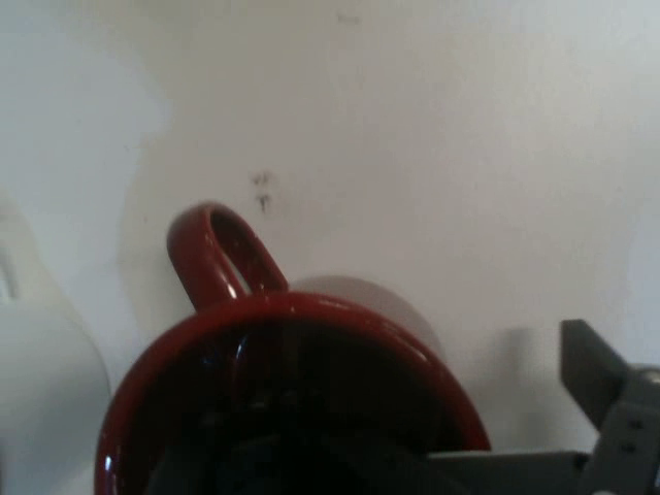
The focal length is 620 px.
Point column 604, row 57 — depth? 0.225 meters
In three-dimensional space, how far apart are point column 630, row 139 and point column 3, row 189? 0.242 meters
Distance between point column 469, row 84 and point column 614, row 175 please 0.062 meters
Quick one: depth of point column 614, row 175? 0.228 meters
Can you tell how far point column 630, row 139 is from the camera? 0.226 meters
